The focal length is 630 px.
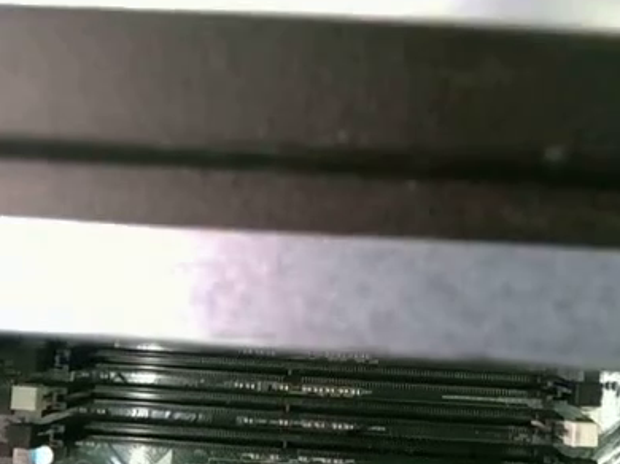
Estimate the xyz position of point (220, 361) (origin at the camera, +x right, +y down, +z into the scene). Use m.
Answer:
(-0.026, 0.037, 0.183)

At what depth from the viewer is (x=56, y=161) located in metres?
0.036

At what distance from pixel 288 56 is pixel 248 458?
163 mm

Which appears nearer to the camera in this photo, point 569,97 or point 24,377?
point 569,97

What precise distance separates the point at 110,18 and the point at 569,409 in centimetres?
15.7

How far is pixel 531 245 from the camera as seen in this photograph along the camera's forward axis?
0.033 metres

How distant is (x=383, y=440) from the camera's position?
0.174 m

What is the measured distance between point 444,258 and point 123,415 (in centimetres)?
17.0

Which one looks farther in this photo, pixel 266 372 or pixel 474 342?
pixel 266 372

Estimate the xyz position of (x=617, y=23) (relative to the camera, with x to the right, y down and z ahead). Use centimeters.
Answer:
(10.4, -7.1, 20.9)

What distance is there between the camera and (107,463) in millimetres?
184

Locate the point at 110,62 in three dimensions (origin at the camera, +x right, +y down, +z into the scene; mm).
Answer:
(-11, -9, 36)

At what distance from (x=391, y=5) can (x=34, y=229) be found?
0.201m

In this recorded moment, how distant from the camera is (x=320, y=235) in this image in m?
0.034

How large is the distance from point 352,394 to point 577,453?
63mm

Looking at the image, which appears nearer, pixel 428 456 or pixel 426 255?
pixel 426 255

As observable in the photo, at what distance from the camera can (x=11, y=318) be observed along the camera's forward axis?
3.6cm

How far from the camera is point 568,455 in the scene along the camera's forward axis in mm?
159

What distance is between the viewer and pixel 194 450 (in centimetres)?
18.1

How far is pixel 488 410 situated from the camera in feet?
0.562

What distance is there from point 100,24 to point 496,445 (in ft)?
0.540
